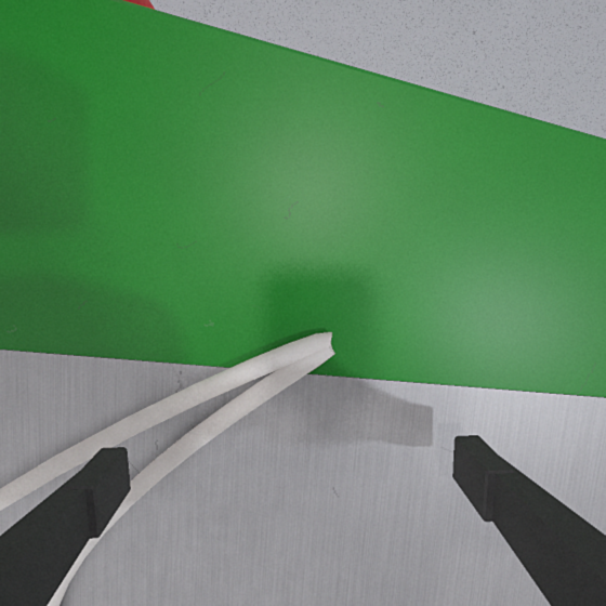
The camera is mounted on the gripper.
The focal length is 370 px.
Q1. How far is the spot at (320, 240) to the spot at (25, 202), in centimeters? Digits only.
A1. 10.0

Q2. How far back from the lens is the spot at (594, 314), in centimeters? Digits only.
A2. 12.3

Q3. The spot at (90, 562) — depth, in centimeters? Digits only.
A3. 13.9

